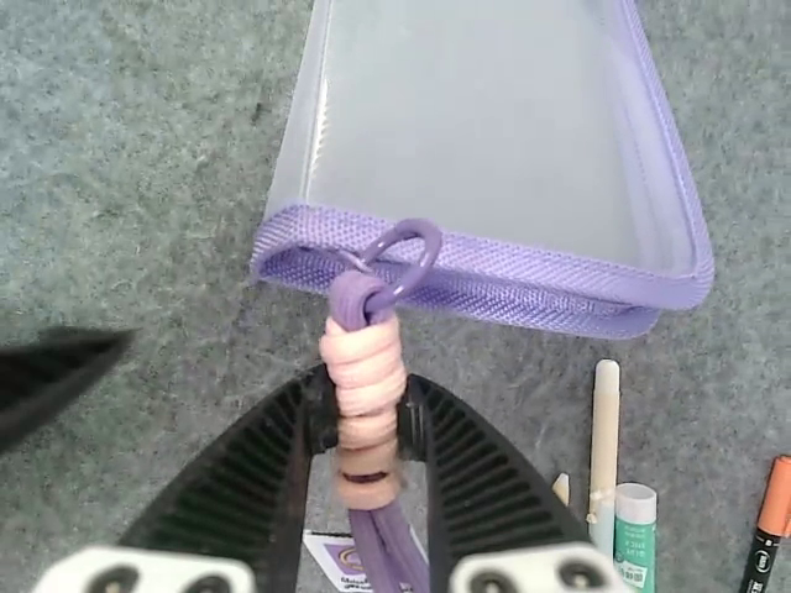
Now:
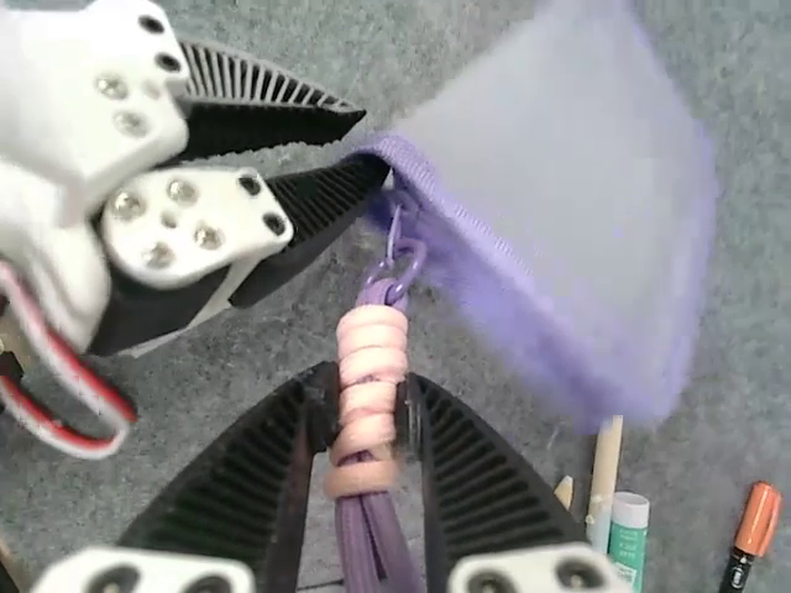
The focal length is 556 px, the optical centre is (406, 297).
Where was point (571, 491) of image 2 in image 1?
[568, 488]
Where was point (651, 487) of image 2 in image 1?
[659, 474]
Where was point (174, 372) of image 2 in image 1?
[113, 410]
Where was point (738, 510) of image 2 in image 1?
[759, 488]
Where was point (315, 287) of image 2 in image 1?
[256, 299]
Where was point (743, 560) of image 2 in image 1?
[768, 542]
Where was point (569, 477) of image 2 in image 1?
[564, 474]
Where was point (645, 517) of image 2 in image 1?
[652, 510]
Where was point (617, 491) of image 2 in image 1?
[619, 483]
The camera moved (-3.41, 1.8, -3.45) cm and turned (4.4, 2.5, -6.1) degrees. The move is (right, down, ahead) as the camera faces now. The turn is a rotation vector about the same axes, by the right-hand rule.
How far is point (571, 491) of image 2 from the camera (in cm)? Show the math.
Same point in image 1: (568, 488)
Lens distortion: small
Corrected for the turn = (568, 488) rotated by (-4.4, -2.5, 6.1) degrees = (523, 550)
Shift in y = 550 - 491 = 59 px
Pixels from centre = 550 - 297 = 253 px
Depth = (focal length * move down - pixels from centre * move ahead) / shift = (556 * 1.8 - 253 * (-3.45)) / 59 = (1000.8 - (-872.85)) / 59 = 1873.65 / 59 = 31.8 cm
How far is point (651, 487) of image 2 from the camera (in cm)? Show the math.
Same point in image 1: (659, 474)
Lens distortion: small
Corrected for the turn = (659, 474) rotated by (-4.4, -2.5, 6.1) degrees = (615, 544)
Shift in y = 544 - 487 = 57 px
Pixels from centre = 544 - 297 = 247 px
Depth = (focal length * move down - pixels from centre * move ahead) / shift = (556 * 1.8 - 247 * (-3.45)) / 57 = (1000.8 - (-852.15)) / 57 = 1852.95 / 57 = 32.5 cm
